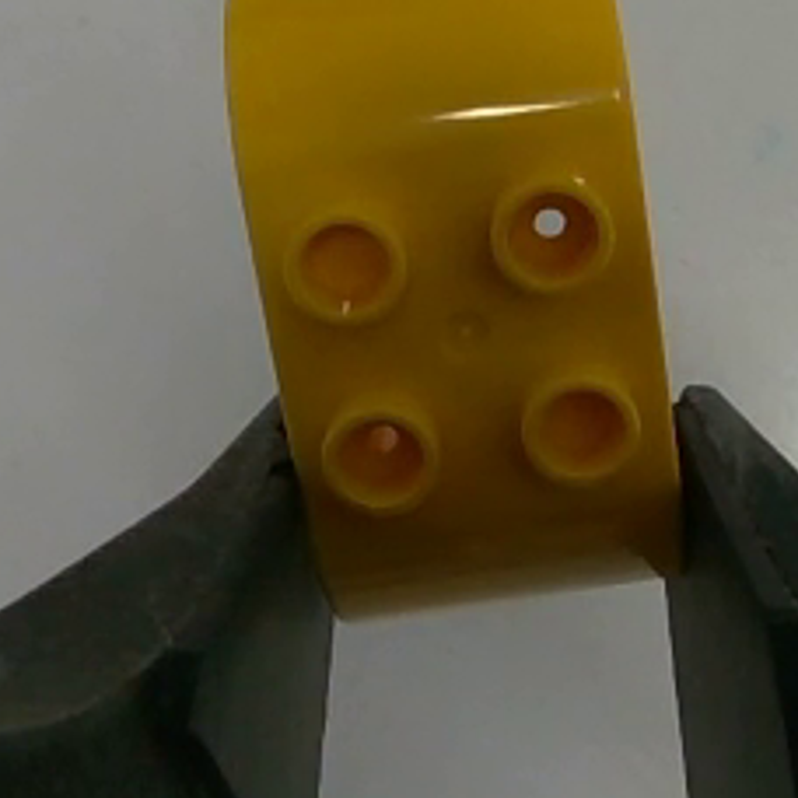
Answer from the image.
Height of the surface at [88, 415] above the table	0.0 cm
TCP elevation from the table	11.5 cm
